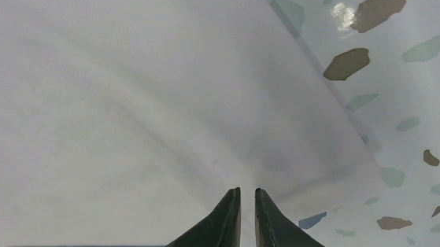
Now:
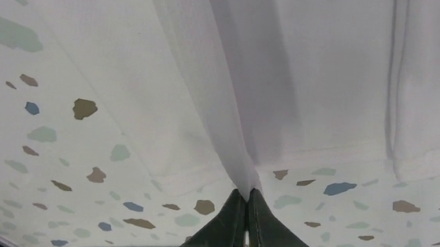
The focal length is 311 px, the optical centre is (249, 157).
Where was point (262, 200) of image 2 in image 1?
on the gripper
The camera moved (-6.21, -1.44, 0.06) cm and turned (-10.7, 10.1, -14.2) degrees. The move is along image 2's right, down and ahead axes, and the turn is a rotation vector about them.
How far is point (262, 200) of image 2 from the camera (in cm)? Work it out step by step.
Match in image 1: it moves with the camera, so can't triangulate
Depth ≈ 12.5 cm
